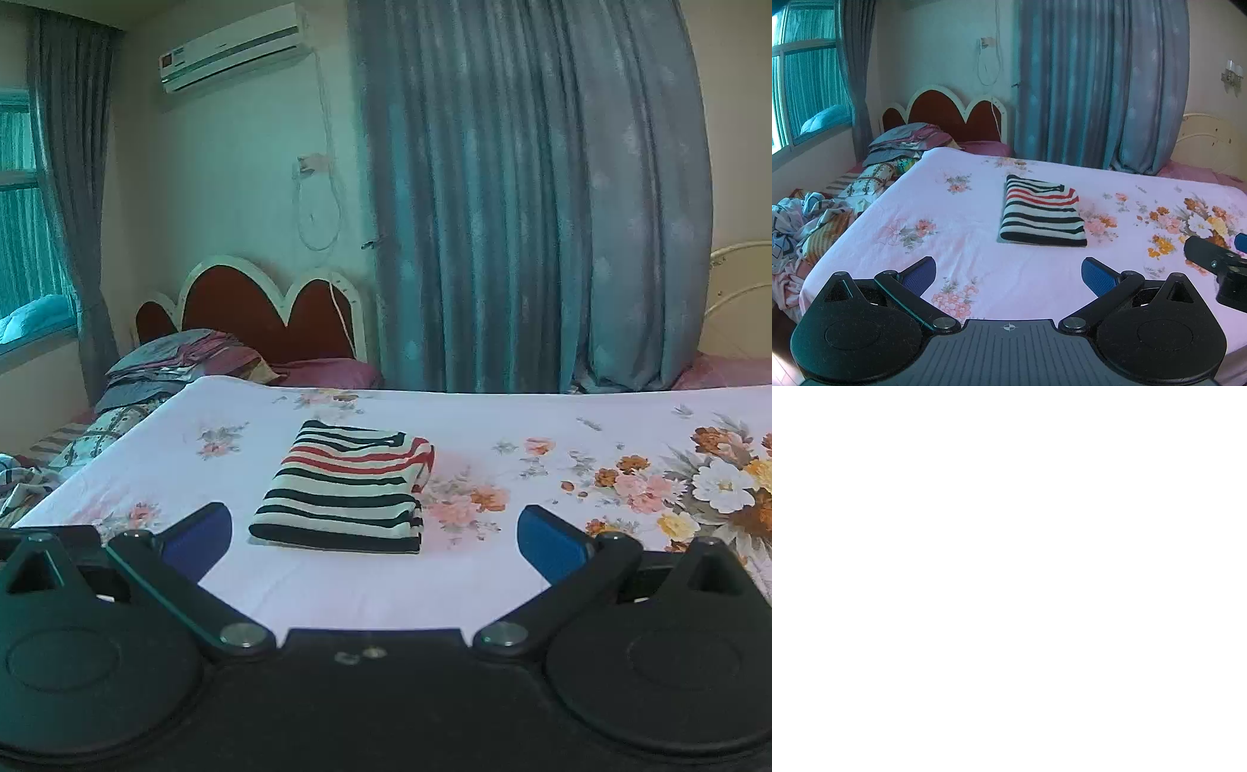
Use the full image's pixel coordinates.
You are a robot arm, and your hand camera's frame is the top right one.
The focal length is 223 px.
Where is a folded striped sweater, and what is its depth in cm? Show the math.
Location: (1040, 212)
Opposite edges: (1003, 207), (1080, 217)
Apparent size = √((1080 - 1003)² + (217 - 207)²) = 78 px
Real size ≈ 21.2 cm
Depth = focal length · real size / apparent size = 223 · 21.2 / 78 = 60.6 cm
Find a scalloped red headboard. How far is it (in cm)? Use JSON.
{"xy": [949, 114], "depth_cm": 186.1}
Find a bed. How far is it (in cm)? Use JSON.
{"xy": [979, 267], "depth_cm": 48.3}
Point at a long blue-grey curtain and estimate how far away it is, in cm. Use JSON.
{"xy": [1098, 88], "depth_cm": 150.1}
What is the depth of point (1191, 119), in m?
1.420
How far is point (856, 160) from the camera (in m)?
1.789
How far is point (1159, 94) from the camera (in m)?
1.337
